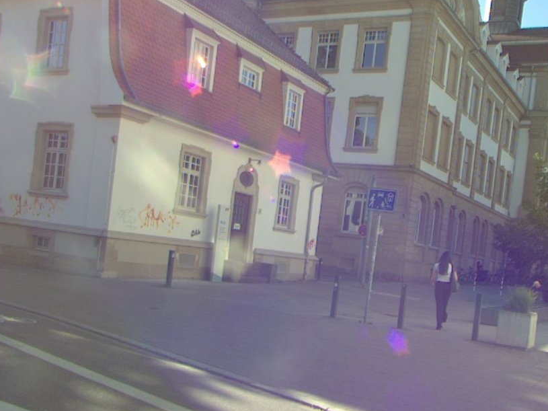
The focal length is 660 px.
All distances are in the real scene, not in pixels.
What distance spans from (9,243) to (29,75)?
4.60 metres

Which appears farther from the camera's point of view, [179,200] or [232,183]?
[232,183]

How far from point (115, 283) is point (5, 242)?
14.5 feet

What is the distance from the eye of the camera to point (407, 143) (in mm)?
35853

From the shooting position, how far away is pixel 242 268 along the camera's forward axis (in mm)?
21318

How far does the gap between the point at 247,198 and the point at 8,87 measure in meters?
7.92

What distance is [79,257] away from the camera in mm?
17653

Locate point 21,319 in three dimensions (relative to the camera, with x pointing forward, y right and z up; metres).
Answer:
(10.88, -4.08, -1.79)

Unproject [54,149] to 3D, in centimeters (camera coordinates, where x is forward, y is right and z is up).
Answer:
(1910, -610, 146)

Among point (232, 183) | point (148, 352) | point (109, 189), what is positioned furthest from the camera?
point (232, 183)

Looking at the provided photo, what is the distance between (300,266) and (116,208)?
9944 mm

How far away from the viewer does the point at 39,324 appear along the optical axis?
34.7 ft

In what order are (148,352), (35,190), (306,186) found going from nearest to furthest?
(148,352) → (35,190) → (306,186)

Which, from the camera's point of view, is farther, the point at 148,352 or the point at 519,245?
the point at 519,245

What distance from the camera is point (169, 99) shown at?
61.9 feet

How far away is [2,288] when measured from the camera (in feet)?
46.8

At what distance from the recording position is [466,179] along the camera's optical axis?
46.6m

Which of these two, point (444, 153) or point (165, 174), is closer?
point (165, 174)

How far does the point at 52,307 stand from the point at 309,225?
14796 millimetres

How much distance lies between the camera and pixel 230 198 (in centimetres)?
2167

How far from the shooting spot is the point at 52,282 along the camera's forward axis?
1583 centimetres

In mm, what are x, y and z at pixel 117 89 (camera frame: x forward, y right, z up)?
(17025, -3867, 2746)

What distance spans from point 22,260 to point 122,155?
169 inches
